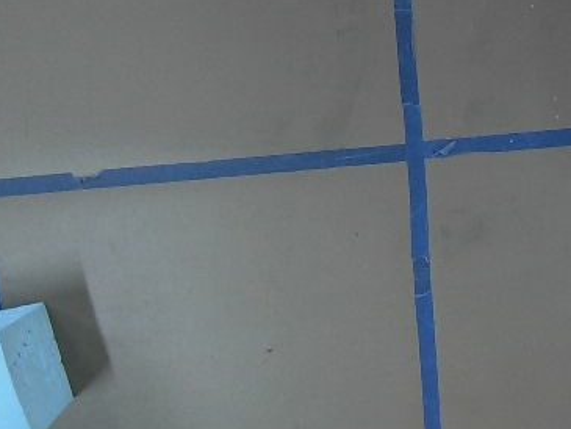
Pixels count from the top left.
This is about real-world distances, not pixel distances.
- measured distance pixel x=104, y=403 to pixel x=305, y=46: 236 mm.
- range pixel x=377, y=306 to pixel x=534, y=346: 98 mm.
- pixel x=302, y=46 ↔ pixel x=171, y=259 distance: 140 mm.
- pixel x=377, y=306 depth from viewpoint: 417 mm.
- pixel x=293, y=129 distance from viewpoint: 404 mm.
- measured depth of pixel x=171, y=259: 420 mm.
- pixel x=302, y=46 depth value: 396 mm.
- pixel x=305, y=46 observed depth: 396 mm.
